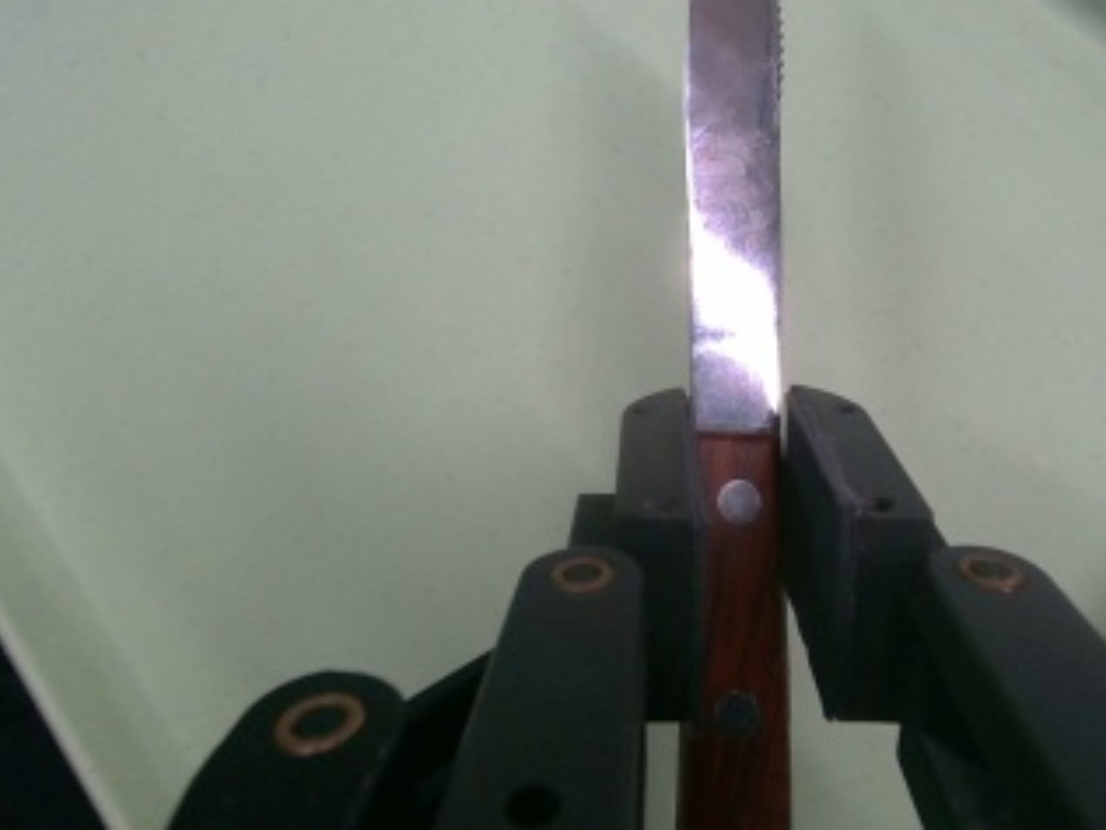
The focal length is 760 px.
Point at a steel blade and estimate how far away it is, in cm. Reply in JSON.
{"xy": [733, 78], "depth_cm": 9.5}
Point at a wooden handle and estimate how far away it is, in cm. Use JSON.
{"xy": [733, 744], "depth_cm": 8.8}
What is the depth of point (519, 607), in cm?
6.6
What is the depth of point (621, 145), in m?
0.179
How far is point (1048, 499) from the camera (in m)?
0.151
